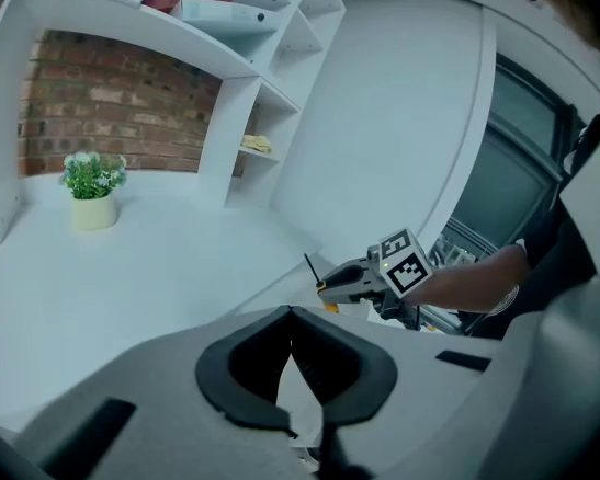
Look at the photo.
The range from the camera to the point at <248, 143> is 570 millimetres.
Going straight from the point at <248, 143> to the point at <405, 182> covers 797 millimetres.
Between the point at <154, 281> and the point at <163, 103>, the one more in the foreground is the point at <154, 281>.
